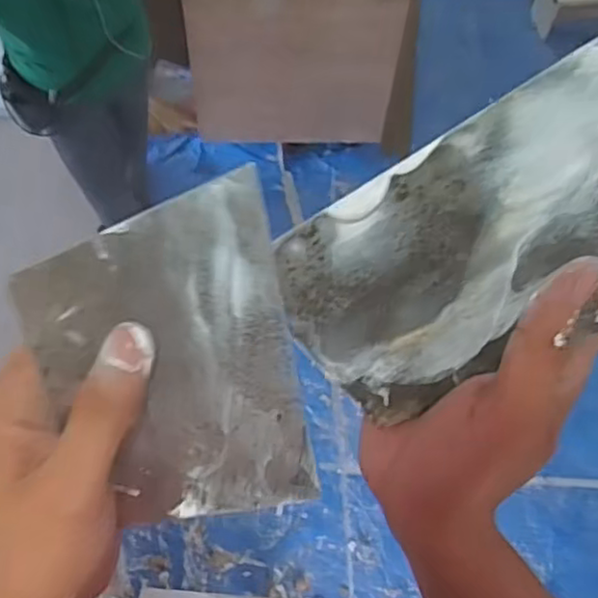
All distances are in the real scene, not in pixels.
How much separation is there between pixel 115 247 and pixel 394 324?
11.3 centimetres

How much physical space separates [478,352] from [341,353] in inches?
2.16

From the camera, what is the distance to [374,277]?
0.268 meters

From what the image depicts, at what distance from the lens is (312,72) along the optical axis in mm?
2211

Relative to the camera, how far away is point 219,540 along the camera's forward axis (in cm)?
193.0

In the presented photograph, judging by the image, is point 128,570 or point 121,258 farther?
point 128,570

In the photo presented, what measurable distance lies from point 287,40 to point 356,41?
20.8cm

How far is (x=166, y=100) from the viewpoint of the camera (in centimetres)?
261.8

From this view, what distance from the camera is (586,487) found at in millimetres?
2034

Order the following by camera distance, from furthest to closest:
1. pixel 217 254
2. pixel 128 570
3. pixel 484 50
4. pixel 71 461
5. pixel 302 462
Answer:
pixel 484 50 → pixel 128 570 → pixel 302 462 → pixel 217 254 → pixel 71 461

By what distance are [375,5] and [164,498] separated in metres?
1.949

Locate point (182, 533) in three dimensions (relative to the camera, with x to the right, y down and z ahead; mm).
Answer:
(-349, 707, 1907)

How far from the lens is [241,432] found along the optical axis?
28.0 centimetres

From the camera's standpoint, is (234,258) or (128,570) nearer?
(234,258)

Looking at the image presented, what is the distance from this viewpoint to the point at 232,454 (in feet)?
0.922

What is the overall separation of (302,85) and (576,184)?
2094mm

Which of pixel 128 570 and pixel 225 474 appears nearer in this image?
pixel 225 474

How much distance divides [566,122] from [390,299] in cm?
8.4

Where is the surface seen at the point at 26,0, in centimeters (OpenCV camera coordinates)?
(-57.4, -60.9, 149.9)

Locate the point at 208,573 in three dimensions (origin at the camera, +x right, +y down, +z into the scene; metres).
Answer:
(-0.268, 0.817, 1.874)

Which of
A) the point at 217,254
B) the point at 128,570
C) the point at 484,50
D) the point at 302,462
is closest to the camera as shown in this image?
the point at 217,254

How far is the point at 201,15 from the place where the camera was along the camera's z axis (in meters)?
2.125

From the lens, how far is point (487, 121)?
24.3 centimetres
